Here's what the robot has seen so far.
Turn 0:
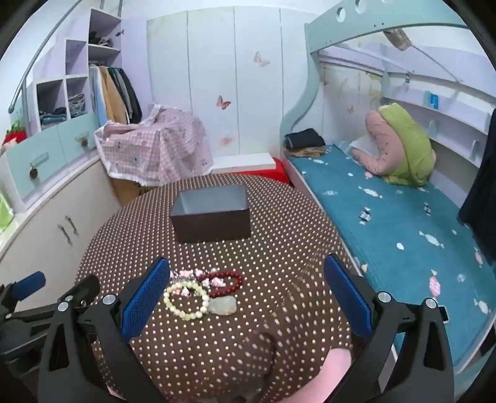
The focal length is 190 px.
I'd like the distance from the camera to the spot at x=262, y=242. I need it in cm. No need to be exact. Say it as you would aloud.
thirty-five centimetres
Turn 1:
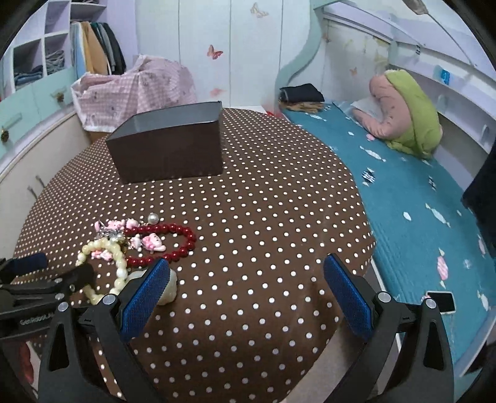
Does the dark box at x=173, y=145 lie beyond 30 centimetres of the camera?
nope
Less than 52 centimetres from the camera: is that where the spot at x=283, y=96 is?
nope
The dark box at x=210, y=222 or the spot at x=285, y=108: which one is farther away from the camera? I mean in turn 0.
the spot at x=285, y=108
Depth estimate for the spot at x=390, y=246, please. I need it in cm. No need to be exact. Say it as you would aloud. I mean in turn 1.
forty-five centimetres
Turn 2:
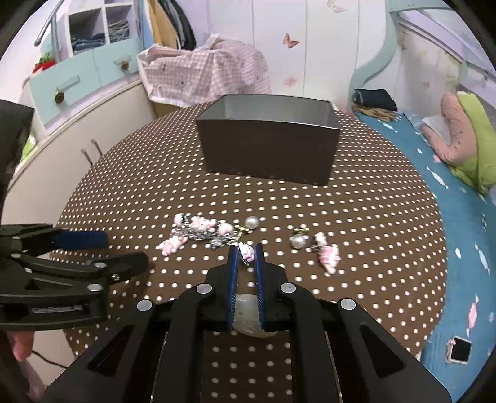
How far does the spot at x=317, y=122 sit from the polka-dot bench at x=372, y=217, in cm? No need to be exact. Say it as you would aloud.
fourteen centimetres
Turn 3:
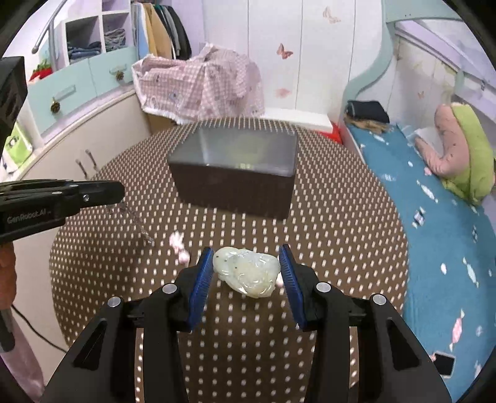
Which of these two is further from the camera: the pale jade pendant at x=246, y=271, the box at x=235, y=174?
the box
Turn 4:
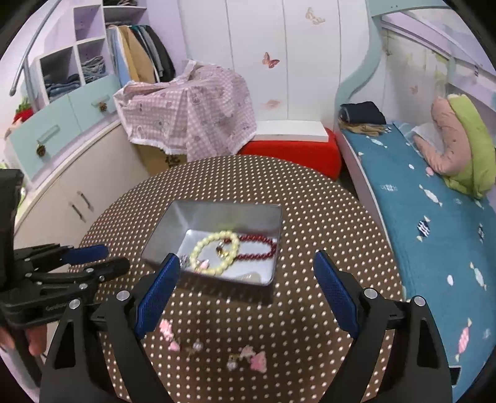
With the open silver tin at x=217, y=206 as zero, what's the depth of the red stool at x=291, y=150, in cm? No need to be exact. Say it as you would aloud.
ninety-eight centimetres
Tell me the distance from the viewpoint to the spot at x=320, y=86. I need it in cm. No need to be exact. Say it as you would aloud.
one hundred fifteen centimetres
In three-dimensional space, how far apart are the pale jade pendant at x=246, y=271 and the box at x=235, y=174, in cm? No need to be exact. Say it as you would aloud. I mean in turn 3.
eleven centimetres
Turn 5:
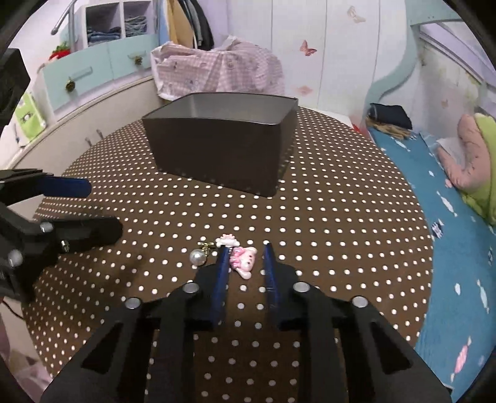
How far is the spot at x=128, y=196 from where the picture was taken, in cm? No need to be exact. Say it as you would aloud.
eighteen centimetres
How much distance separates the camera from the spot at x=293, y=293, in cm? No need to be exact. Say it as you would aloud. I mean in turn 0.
twenty-five centimetres
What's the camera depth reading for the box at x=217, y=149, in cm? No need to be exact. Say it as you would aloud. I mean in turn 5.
fifteen centimetres
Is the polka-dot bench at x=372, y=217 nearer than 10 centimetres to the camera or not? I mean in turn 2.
nope
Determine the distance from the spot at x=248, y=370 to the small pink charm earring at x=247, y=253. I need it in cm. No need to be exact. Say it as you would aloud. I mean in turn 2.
nine centimetres
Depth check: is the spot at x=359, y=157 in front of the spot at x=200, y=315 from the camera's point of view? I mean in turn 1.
nope
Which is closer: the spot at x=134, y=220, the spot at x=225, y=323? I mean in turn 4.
the spot at x=225, y=323
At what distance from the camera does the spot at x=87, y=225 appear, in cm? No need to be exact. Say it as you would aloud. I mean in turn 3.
twenty-two centimetres
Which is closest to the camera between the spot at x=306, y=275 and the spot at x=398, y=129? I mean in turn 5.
the spot at x=306, y=275
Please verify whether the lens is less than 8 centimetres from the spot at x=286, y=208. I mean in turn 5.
nope
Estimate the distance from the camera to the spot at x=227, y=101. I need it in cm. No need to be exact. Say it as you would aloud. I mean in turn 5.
seventeen centimetres
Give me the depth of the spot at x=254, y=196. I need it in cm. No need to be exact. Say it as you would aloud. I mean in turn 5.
seventeen centimetres
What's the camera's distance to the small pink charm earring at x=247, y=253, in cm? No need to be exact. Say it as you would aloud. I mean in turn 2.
fourteen centimetres
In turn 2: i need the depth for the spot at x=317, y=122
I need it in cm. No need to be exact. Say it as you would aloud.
twenty-three centimetres
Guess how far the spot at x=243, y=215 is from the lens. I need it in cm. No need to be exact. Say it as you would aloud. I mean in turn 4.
twenty-three centimetres
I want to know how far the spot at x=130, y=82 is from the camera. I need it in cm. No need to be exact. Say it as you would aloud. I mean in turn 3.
eighty-one centimetres
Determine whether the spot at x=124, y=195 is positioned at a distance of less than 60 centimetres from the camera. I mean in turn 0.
nope
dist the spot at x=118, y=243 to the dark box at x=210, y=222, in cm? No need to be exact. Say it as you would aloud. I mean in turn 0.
twenty-three centimetres
